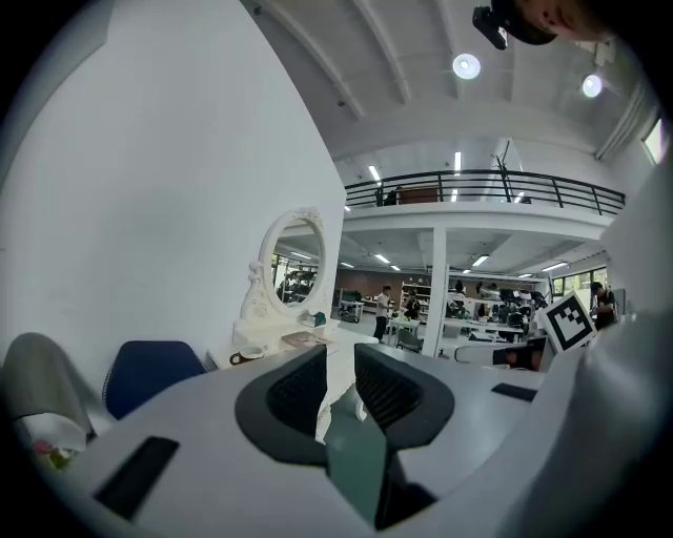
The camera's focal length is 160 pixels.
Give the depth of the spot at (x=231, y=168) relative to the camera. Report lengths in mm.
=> The estimated depth of the spot at (x=231, y=168) from the camera is 561 mm.
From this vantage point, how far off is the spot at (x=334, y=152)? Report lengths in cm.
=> The z-distance from the camera to the spot at (x=334, y=152) is 395.9 cm.
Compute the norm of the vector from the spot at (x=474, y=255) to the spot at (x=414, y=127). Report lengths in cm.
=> The estimated distance from the spot at (x=414, y=127) to the spot at (x=474, y=255) is 354.3 cm.
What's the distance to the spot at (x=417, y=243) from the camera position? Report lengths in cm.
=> The spot at (x=417, y=243) sits 355.4 cm from the camera.
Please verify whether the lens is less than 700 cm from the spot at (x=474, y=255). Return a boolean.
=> True
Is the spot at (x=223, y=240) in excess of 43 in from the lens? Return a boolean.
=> False
